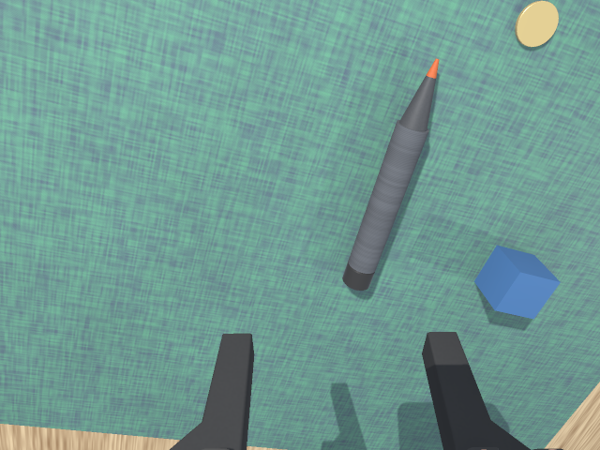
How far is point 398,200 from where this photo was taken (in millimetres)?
233

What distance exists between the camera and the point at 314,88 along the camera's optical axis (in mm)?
216

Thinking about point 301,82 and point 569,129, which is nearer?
point 301,82

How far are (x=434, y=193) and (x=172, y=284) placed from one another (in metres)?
0.145

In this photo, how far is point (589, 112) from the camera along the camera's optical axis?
0.238 m

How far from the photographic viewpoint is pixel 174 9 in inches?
7.60

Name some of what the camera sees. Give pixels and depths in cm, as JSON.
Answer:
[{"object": "cube", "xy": [516, 282], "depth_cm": 25.3}, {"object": "coin", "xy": [536, 23], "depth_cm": 21.1}, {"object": "marker", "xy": [391, 186], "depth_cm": 22.8}]

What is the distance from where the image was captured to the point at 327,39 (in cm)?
20.6

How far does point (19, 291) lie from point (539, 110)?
274 millimetres

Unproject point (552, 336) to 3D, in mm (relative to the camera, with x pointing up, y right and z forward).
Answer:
(-72, 163, 316)

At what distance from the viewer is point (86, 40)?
7.67 inches

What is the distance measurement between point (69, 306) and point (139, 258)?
0.048 metres

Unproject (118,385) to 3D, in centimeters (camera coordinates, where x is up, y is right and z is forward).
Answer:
(-9.6, -10.8, 29.1)

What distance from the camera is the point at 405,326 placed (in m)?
0.295

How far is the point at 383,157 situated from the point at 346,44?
0.057m

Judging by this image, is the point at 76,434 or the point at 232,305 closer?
the point at 232,305

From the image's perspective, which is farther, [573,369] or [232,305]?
[573,369]

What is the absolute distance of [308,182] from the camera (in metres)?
0.239
